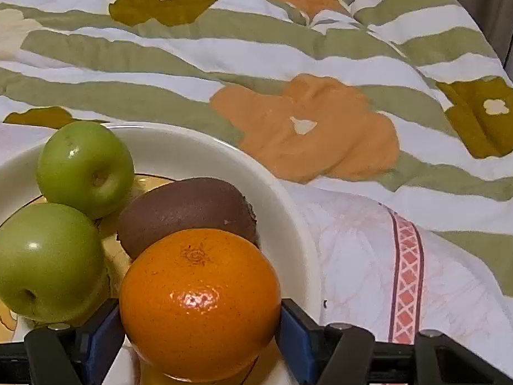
Measure the width of the orange near (201, 297) from the image. Answer in a sentence. The real-world width of the orange near (201, 297) is close to 0.051 meters.
What's the straight distance from the flowered quilt near (371, 88) over to the orange near (201, 297)? Answer in a sentence. Going straight from the flowered quilt near (371, 88) to the orange near (201, 297) covers 0.592 meters.
